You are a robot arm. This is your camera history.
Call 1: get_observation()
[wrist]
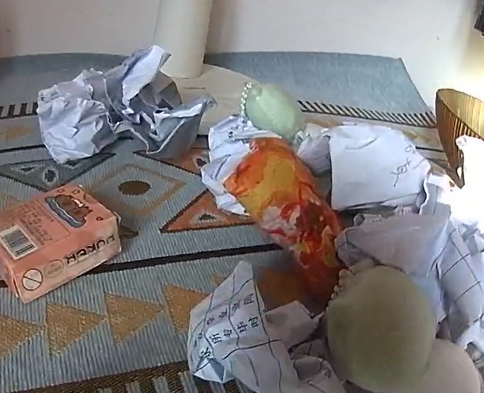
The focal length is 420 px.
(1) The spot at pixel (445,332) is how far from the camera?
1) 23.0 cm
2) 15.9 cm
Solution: 2)
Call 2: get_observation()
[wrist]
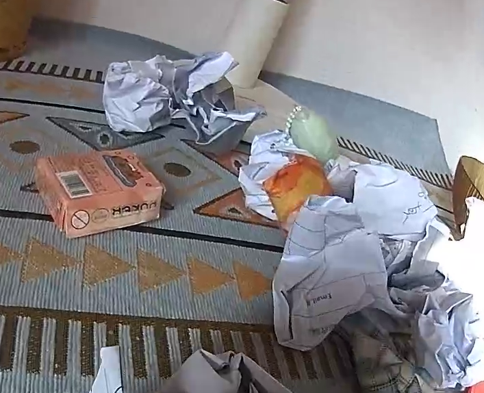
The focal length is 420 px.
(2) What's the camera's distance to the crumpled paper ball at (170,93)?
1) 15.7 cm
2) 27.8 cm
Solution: 2)
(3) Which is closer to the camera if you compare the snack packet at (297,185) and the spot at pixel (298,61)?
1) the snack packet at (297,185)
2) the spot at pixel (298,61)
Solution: 1)
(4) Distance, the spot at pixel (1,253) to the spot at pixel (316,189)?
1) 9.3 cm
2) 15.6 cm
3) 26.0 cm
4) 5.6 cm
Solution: 2)
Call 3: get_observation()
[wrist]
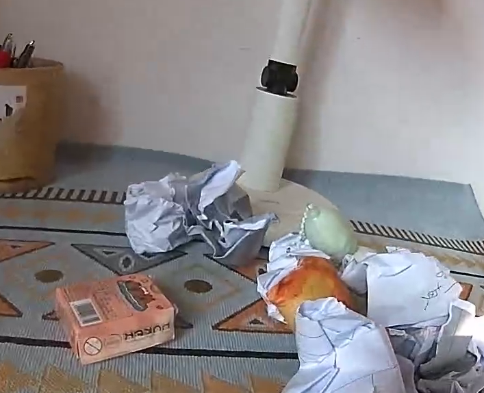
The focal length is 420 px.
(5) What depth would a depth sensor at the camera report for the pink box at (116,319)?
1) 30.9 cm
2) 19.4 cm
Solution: 2)
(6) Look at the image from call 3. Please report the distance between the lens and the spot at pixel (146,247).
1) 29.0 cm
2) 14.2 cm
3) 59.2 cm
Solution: 1)
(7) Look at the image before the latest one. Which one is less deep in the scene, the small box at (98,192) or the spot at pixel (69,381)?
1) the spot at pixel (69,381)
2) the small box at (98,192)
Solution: 1)
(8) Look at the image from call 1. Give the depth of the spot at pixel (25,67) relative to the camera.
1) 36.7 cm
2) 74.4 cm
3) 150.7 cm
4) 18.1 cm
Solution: 1)
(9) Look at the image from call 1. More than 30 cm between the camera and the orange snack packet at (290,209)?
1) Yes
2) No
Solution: 2)
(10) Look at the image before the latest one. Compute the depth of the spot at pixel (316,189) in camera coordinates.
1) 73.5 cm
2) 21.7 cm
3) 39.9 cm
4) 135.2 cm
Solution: 2)
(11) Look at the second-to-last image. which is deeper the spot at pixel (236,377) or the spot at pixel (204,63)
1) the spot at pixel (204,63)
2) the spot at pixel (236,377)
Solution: 1)
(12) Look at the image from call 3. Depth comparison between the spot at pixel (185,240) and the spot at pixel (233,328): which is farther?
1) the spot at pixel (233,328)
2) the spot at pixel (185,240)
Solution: 2)
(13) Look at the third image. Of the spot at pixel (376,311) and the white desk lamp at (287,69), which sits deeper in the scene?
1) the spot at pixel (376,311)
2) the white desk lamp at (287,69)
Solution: 2)
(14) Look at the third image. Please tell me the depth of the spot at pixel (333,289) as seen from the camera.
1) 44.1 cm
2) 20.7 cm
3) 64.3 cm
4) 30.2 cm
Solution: 2)
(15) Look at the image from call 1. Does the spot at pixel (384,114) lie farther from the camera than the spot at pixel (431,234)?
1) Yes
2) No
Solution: 1)
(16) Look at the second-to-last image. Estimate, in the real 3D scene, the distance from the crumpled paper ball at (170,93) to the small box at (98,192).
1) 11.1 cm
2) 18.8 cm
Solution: 1)
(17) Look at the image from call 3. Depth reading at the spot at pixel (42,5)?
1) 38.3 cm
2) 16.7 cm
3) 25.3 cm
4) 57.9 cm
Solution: 1)
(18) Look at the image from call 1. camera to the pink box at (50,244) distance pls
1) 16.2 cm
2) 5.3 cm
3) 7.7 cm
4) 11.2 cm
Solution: 1)
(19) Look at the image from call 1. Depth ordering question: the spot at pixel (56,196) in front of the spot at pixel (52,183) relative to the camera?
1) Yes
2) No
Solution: 1)
